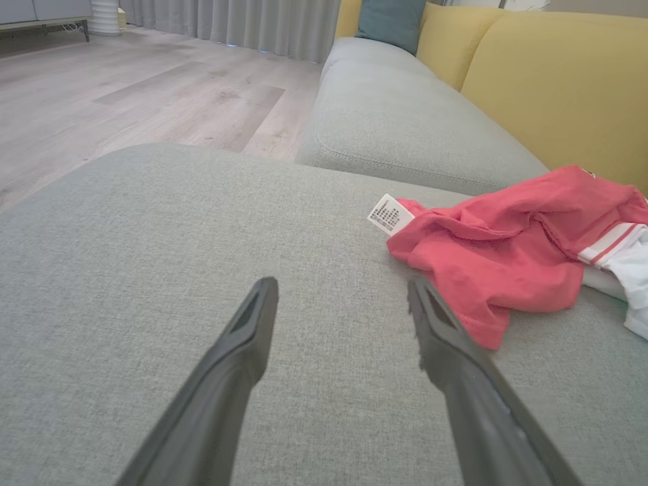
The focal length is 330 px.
farther of the surface at (388, 303) and the surface at (574, 113) ... The surface at (574, 113).
spatial distance the surface at (310, 396) to the surface at (29, 119) ... 162.9 centimetres.
more remote of the surface at (473, 41) and the surface at (211, 316) ... The surface at (473, 41).
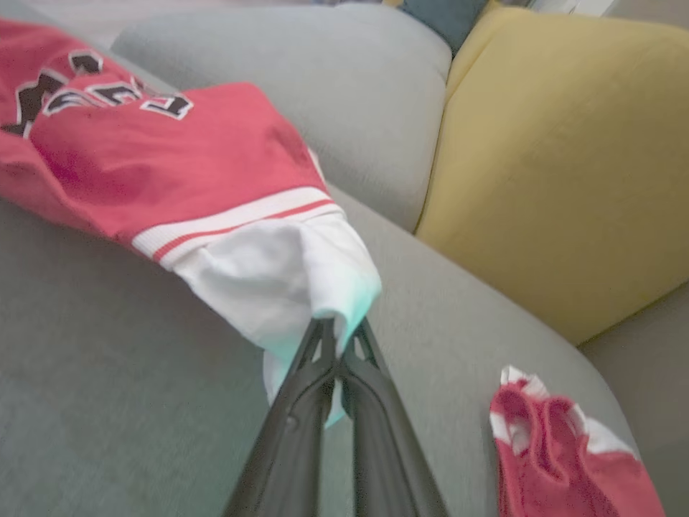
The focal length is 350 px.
farther of the surface at (431, 75) and the surface at (633, 136) ... The surface at (431, 75).
spatial distance the surface at (431, 75) to the surface at (633, 136) ... 100.9 centimetres.
more remote of the surface at (11, 481) and the surface at (288, 44) ... The surface at (288, 44).
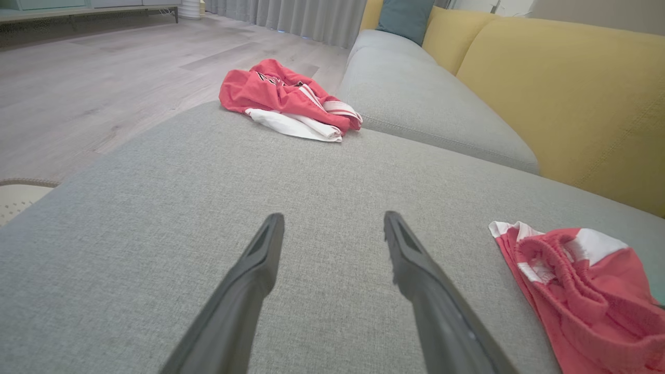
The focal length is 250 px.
farther of the surface at (571, 308) and the surface at (583, 208) ... The surface at (583, 208).
spatial distance the surface at (534, 101) to the surface at (106, 220) ... 105.3 centimetres.
more remote of the surface at (136, 170) and the surface at (528, 239) ... The surface at (136, 170).
